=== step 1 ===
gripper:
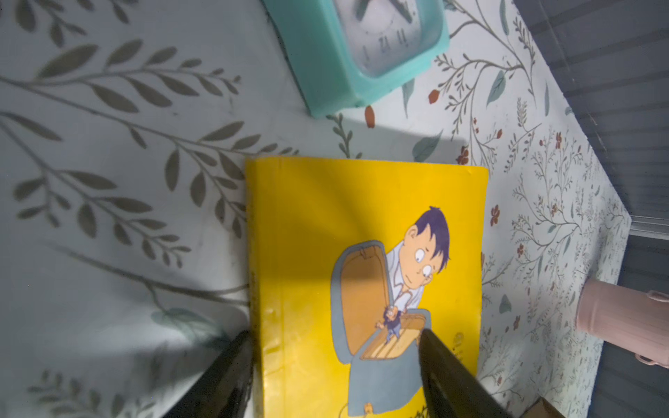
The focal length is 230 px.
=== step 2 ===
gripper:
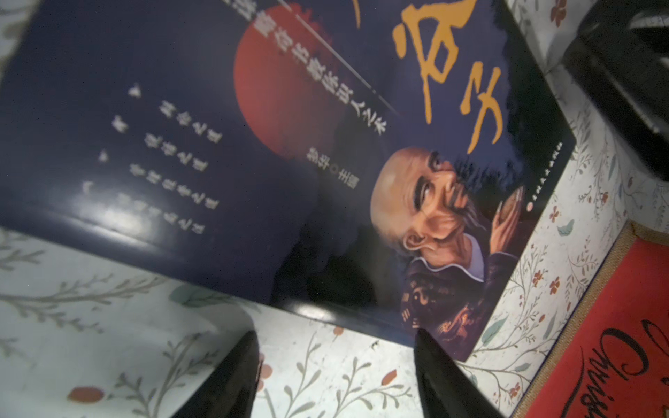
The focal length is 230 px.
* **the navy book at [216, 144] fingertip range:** 3.2 inches
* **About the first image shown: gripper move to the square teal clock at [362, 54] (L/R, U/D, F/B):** right 0.4 inches / up 3.8 inches / forward 1.1 inches
